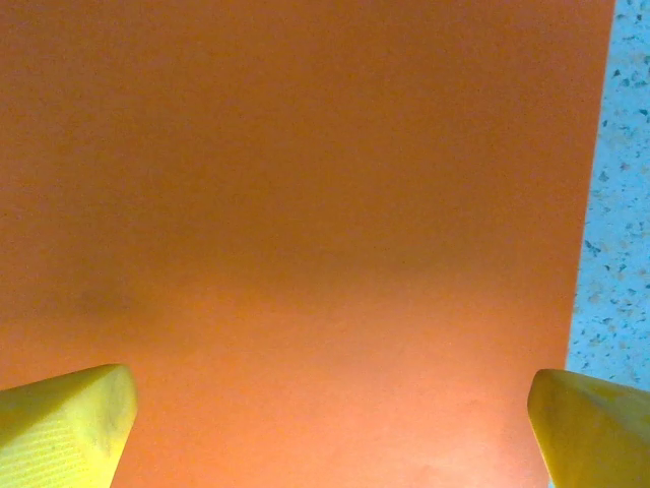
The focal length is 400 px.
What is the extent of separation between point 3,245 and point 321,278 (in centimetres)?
8.7

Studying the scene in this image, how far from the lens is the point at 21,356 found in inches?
4.43

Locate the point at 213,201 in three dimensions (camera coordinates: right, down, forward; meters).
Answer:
(-0.031, -0.012, 0.110)

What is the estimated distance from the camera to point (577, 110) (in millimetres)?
116

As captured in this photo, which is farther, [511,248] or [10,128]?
[511,248]

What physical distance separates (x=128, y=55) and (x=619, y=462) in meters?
0.135

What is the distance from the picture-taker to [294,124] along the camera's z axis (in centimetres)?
10.8

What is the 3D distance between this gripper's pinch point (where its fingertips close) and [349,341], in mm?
31

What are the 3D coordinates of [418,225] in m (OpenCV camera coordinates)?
(0.028, -0.005, 0.118)

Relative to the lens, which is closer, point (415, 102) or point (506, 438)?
point (415, 102)

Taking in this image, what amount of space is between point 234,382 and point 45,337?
0.182 feet

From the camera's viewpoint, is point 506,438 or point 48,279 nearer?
point 48,279

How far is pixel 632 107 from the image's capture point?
118mm

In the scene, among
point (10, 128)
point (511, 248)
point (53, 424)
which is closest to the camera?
point (53, 424)

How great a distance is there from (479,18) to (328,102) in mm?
48

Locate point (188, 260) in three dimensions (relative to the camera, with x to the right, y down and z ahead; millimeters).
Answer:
(-39, 5, 112)

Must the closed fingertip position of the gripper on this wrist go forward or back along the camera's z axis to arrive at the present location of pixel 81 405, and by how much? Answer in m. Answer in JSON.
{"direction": "back", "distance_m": 0.017}

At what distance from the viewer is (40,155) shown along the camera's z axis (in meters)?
0.102

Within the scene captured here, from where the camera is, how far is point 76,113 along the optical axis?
0.101 meters

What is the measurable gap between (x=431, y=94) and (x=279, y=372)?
3.69 inches

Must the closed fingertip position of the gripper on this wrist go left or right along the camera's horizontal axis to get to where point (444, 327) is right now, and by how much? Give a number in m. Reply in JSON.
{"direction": "right", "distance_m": 0.037}

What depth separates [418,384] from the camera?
12.9 cm

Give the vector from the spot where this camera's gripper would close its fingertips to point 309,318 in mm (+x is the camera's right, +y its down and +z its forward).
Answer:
(-6, -11, 27)

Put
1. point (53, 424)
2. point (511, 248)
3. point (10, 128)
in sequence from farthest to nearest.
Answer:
point (511, 248), point (10, 128), point (53, 424)

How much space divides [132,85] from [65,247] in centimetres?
4.7

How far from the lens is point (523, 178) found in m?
0.119

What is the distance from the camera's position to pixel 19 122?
10.0cm
